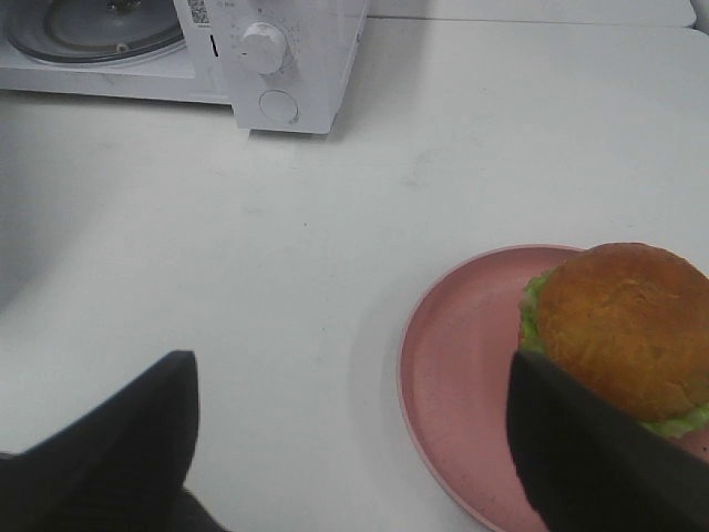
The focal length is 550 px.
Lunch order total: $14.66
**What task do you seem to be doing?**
Handling a burger near a microwave

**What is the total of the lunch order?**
The lunch order total is $14.66.

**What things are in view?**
I can see a burger on a pink plate, part of a white microwave with its door open, a white table and two dark gripper fingers.

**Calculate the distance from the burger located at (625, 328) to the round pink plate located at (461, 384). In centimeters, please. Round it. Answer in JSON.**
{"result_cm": 13}

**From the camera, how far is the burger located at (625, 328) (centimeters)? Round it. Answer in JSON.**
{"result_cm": 26}

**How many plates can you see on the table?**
There is one plate.

